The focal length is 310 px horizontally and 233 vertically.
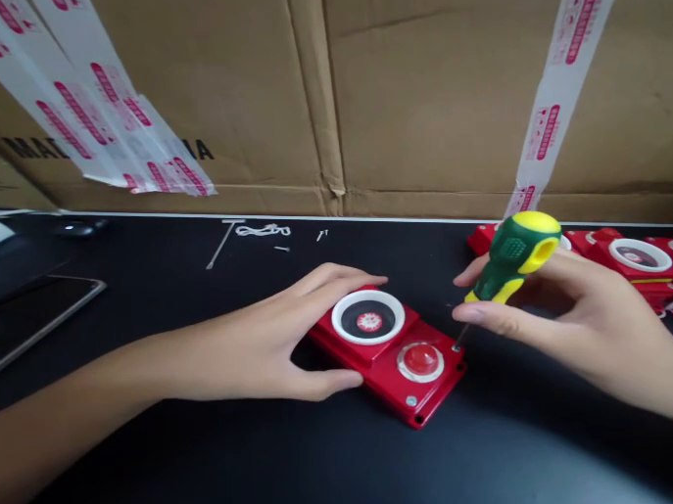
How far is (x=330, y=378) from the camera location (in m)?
0.220

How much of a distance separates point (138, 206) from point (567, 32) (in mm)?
567

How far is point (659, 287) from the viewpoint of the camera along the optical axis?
25.3cm

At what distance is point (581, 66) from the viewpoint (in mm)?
229

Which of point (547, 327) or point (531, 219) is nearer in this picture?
point (531, 219)

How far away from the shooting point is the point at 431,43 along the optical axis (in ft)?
0.799

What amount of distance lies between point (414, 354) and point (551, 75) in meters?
0.361

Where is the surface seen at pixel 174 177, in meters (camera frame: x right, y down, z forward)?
(-0.200, -0.129, 0.429)

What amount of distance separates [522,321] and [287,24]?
35.8cm

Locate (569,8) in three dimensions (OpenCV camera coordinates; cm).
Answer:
(19.6, -27.5, 19.5)

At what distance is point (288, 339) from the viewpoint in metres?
0.225

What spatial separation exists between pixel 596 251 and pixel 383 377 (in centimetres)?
26.8

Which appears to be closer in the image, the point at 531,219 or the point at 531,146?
the point at 531,219

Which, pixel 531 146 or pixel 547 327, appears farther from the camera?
pixel 531 146

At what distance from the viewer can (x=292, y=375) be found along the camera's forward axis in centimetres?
21.9

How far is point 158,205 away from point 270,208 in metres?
0.149

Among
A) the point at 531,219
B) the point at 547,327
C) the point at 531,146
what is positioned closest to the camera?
the point at 531,219

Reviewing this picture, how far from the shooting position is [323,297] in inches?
9.65

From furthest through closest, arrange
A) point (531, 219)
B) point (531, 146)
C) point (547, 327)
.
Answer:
point (531, 146), point (547, 327), point (531, 219)

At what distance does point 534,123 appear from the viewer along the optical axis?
0.286m

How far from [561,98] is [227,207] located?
0.452 m

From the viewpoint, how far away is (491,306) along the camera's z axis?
0.524 ft

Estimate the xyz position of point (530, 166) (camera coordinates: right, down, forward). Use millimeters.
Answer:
(244, -142, 332)
